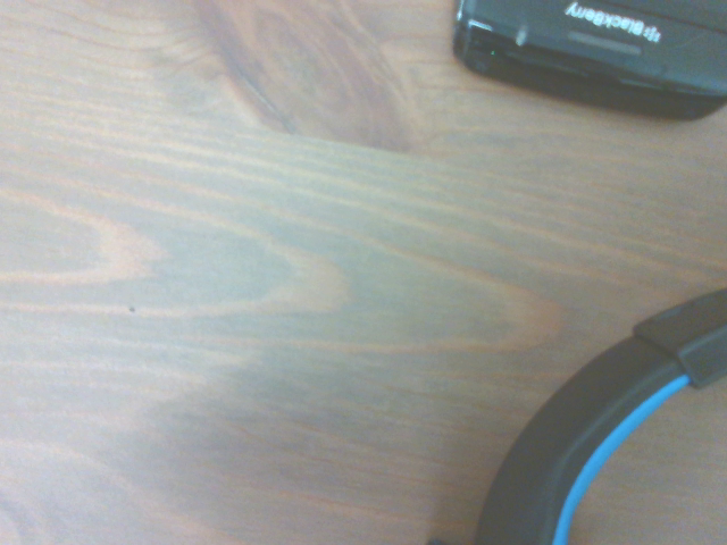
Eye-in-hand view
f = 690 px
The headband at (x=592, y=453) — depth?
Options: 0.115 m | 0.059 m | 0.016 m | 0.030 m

0.115 m

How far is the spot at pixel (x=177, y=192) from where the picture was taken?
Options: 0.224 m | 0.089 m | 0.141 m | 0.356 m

0.141 m

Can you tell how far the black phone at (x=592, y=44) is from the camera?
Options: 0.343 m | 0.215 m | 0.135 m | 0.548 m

0.135 m

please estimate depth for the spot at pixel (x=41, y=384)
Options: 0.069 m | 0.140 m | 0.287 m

0.140 m

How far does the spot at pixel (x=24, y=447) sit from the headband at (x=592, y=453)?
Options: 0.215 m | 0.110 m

0.110 m

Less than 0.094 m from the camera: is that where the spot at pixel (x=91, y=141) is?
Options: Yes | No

No

